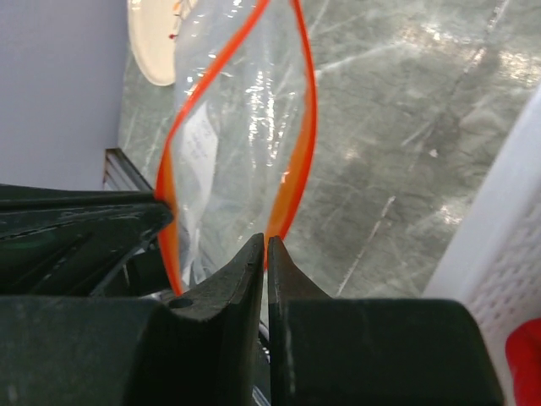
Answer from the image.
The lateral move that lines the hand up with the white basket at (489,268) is 84 mm right.
